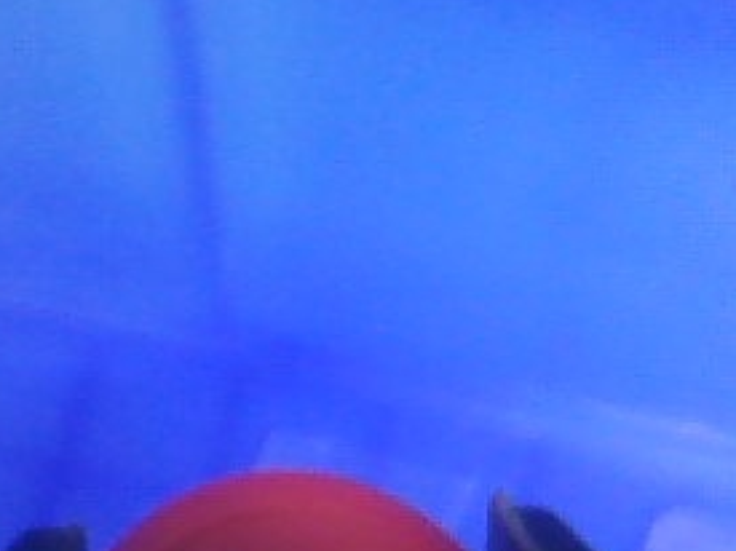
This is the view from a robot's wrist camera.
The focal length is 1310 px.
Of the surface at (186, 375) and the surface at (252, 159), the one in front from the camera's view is the surface at (252, 159).
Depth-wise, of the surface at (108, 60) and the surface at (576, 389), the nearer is the surface at (108, 60).
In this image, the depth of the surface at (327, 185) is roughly 14.0 cm.
